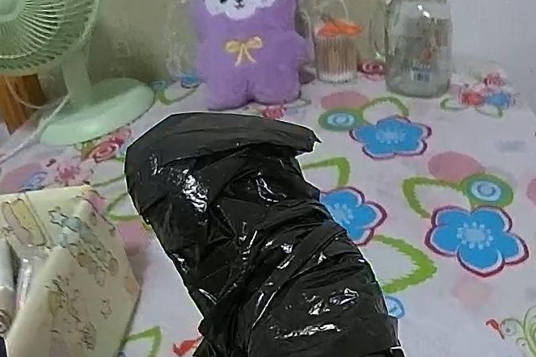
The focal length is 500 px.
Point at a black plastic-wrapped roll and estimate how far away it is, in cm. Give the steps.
Pixel: (263, 269)
Endpoints: (202, 318), (367, 261)
Apparent size = √((367 - 202)² + (318 - 261)²) = 175 px
Physical size ≈ 4.3 cm
Distance from the camera = focal length × physical size / apparent size = 500 × 4.3 / 175 = 12.3 cm
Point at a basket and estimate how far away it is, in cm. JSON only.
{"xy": [78, 301], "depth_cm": 26.1}
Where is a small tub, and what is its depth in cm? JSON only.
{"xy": [336, 51], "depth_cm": 60.8}
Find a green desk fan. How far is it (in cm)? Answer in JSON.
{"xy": [20, 0], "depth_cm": 41.6}
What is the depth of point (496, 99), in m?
0.571
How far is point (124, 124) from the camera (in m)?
0.599
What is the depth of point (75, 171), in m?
0.519
